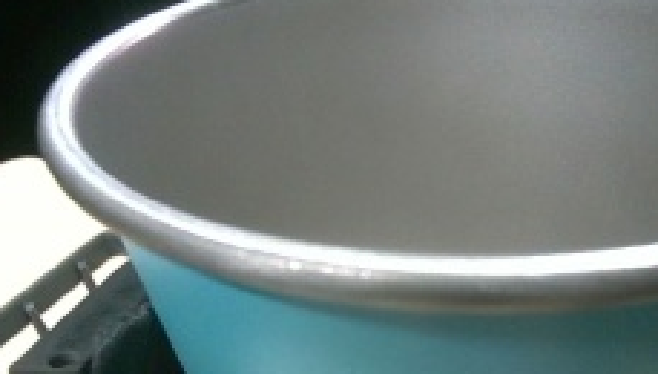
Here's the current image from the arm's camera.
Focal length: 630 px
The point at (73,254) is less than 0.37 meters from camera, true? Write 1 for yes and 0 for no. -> 1
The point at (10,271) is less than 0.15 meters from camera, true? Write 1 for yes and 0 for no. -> 0
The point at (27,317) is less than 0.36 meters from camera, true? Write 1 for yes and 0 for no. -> 1
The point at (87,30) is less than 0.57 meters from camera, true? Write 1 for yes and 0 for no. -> 0
